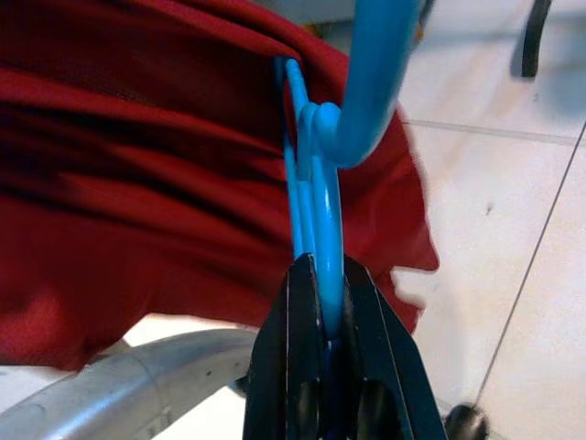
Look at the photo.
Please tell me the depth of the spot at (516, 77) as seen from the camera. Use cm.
Roughly 79.8 cm from the viewpoint.

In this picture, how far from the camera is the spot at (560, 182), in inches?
The depth is 27.4 in.

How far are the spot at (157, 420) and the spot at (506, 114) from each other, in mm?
My estimate is 841 mm.

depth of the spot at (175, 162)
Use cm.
The depth is 15.4 cm.

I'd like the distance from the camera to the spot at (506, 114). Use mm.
The camera is 786 mm from the spot at (506, 114).

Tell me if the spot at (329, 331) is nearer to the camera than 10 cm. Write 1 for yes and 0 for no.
1

